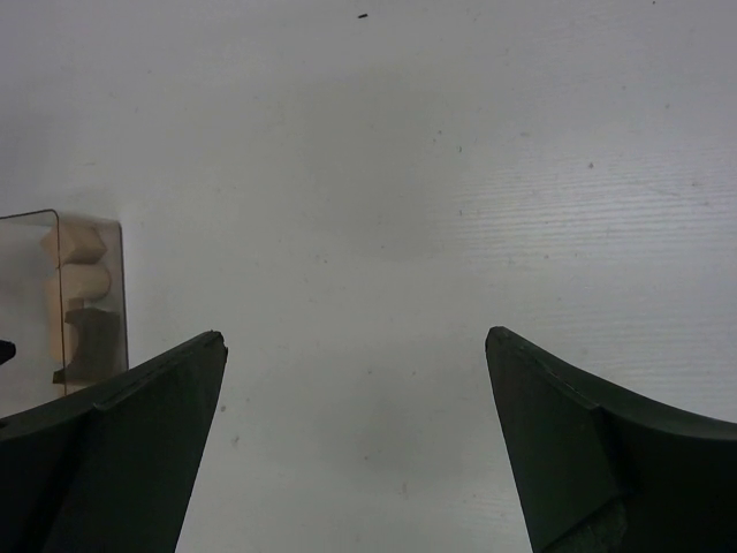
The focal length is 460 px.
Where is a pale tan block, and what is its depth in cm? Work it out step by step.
Position in the image: (81, 244)
Edge pixels: (71, 224), (75, 262)
Size in the image = √((75 − 71)² + (262 − 224)²) = 38 px
True size ≈ 3.3 cm
Depth = focal length × true size / size in the image = 460 × 3.3 / 38 = 39.9 cm
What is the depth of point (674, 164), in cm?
27.9
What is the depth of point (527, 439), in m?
0.11
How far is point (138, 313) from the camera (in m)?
0.39
